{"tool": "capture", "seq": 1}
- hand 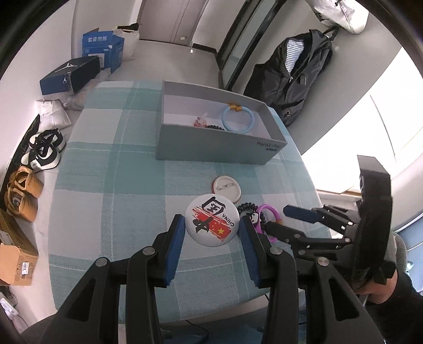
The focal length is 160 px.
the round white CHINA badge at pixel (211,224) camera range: 0.118m
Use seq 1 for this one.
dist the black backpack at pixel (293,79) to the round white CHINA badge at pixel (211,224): 0.530m
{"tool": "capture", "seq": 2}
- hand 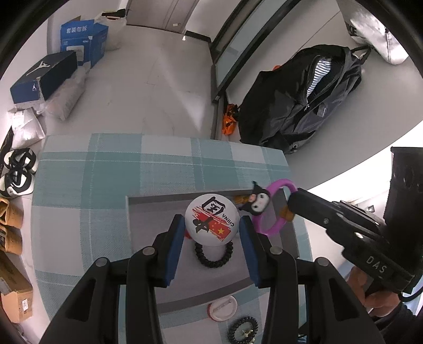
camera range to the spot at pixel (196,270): 0.168m
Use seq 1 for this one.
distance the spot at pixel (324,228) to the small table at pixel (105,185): 0.368m
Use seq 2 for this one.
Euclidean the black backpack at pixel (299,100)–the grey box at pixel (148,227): 0.399m
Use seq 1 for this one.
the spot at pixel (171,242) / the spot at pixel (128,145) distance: 0.163m
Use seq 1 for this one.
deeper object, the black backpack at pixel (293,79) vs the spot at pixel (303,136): the spot at pixel (303,136)
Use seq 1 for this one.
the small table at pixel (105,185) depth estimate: 0.160m
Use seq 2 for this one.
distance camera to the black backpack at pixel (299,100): 0.315m
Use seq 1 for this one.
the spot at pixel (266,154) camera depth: 0.243m
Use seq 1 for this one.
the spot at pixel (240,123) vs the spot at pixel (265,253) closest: the spot at pixel (265,253)
